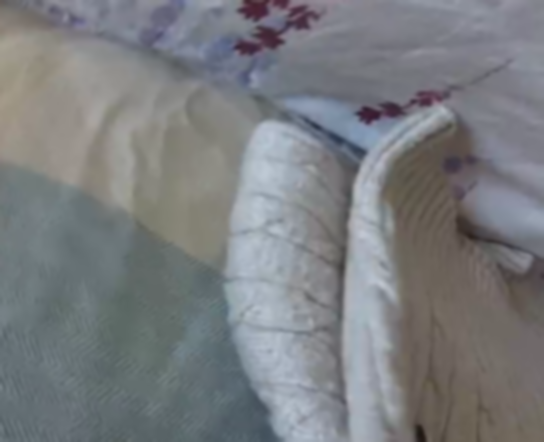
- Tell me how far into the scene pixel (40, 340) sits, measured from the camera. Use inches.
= 3.5
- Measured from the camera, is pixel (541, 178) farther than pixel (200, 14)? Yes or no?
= Yes.
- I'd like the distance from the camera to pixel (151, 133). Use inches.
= 5.2
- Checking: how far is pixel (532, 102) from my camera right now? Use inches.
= 5.2
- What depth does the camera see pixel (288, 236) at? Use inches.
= 4.7
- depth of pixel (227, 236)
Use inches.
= 5.2
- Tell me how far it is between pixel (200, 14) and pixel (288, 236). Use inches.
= 2.7
